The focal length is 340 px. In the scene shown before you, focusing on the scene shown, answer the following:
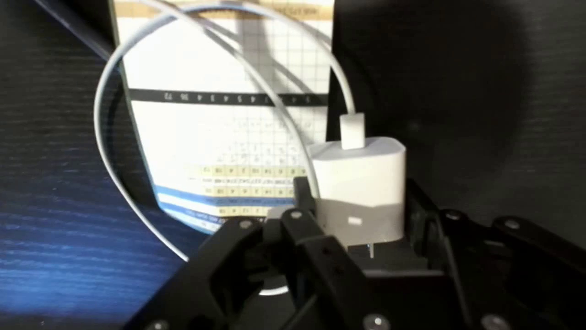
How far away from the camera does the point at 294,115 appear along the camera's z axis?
17.7 cm

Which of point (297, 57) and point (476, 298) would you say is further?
point (297, 57)

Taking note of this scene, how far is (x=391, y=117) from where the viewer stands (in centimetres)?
17.5

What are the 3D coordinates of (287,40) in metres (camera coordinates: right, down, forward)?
(-0.004, -0.061, 0.162)

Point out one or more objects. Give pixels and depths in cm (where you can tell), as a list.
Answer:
- white charger (361, 192): 15.5 cm
- prong (371, 250)
- pale cord (99, 109)
- striped card (197, 137): 18.6 cm

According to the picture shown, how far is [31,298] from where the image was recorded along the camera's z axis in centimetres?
26.7

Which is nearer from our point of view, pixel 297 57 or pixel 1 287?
pixel 297 57

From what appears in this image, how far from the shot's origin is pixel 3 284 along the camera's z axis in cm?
26.2

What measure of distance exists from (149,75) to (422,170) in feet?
0.51

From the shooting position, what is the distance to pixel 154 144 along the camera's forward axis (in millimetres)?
190

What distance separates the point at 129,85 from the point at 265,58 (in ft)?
0.24

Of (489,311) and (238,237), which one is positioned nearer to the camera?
(489,311)

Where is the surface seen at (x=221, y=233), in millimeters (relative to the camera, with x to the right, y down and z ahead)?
(-24, 23, 113)

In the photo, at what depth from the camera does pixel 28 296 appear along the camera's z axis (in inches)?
10.49

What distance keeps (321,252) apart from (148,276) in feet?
0.64

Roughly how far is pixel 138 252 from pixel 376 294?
0.671 feet

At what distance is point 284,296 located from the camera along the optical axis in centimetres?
24.1

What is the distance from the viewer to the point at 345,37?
6.28 inches
